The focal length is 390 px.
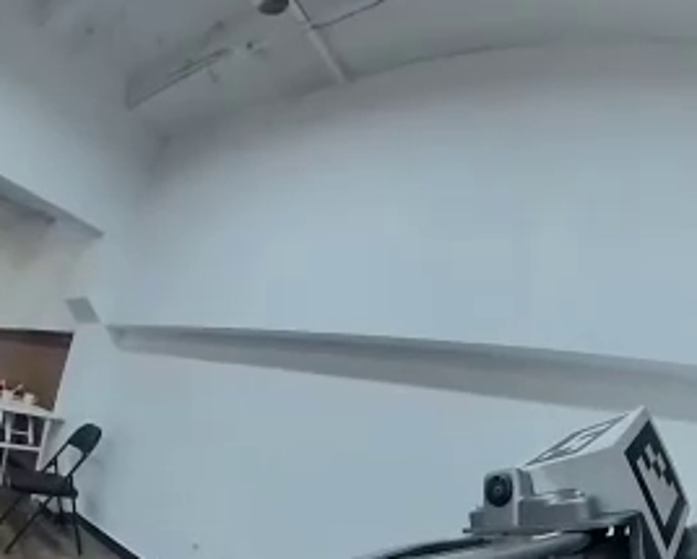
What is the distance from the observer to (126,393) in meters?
2.266

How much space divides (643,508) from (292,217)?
205.9cm

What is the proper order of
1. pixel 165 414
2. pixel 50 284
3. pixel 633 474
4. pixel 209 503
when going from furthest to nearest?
pixel 50 284 → pixel 165 414 → pixel 209 503 → pixel 633 474

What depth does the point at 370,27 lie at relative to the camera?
2.074 meters

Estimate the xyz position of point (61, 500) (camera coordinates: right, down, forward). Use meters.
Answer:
(-2.020, 1.440, 2.008)

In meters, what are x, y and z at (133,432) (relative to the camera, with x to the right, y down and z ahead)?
(-1.348, 0.908, 2.096)

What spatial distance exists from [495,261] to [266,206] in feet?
4.154

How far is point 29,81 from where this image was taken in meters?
2.136

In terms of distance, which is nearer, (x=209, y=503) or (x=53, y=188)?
(x=209, y=503)

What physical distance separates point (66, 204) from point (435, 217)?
7.738ft

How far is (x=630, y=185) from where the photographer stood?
146.4cm

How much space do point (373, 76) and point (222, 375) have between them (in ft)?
6.344

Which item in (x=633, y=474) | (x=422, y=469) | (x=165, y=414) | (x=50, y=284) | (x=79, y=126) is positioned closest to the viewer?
(x=633, y=474)

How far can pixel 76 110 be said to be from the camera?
8.016 ft

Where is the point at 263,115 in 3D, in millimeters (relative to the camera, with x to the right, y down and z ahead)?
(-540, -1111, 2617)

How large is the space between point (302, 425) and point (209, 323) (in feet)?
2.544

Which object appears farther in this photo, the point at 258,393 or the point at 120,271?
the point at 120,271

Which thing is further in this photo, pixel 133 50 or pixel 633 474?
pixel 133 50

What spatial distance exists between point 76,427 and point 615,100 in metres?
3.641

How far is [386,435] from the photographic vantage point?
1.530 metres

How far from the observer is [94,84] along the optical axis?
8.355 ft

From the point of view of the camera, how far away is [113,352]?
249.2cm

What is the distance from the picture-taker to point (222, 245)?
224.3 cm
